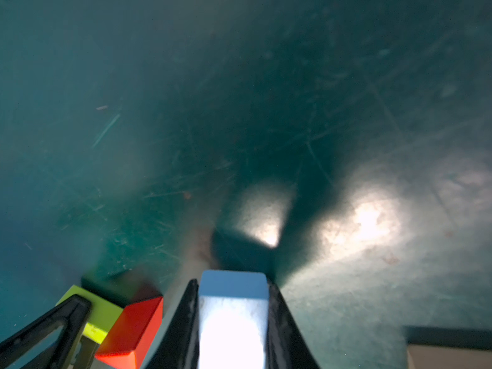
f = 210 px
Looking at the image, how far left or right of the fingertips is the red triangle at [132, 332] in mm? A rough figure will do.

left 53

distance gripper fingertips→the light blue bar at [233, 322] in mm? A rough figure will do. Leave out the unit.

15

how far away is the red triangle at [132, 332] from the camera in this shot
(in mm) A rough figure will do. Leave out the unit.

111

